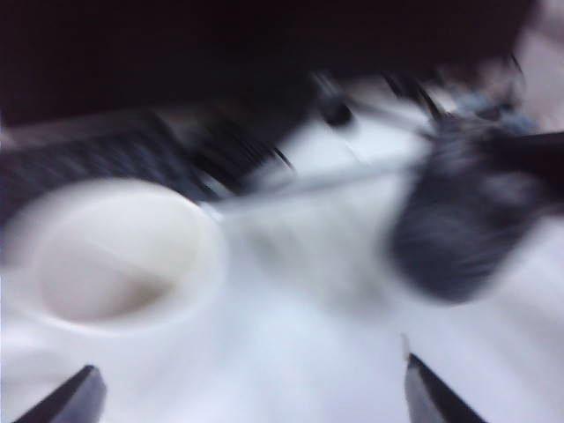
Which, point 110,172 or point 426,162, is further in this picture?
point 110,172

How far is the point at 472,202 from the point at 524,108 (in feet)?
1.776

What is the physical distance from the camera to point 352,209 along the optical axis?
1.297 feet

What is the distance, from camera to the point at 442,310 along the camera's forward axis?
0.321 meters

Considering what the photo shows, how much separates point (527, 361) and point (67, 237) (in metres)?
0.318

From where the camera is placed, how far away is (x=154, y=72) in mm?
306

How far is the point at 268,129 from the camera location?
423 millimetres

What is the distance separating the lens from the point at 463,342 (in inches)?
11.92

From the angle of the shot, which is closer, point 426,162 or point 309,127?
point 426,162

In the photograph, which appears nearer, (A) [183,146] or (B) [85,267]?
(B) [85,267]

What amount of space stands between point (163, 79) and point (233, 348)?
0.689 feet

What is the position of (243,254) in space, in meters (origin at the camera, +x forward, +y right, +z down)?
(0.340, -0.039, 0.035)

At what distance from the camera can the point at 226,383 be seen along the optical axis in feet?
0.861

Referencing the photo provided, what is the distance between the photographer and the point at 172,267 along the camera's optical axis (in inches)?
9.06

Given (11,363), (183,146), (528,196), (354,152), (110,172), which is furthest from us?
(354,152)

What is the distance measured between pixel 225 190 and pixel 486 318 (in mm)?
249

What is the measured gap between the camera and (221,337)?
0.285 m

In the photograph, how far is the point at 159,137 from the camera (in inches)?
15.46

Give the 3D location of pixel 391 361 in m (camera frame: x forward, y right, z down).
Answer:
(0.285, 0.073, 0.106)

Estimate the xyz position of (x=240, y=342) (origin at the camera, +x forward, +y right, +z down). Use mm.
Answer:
(283, -35, 92)

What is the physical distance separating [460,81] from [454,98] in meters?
0.066

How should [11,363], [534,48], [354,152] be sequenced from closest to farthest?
1. [11,363]
2. [354,152]
3. [534,48]

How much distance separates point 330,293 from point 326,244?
0.052 m
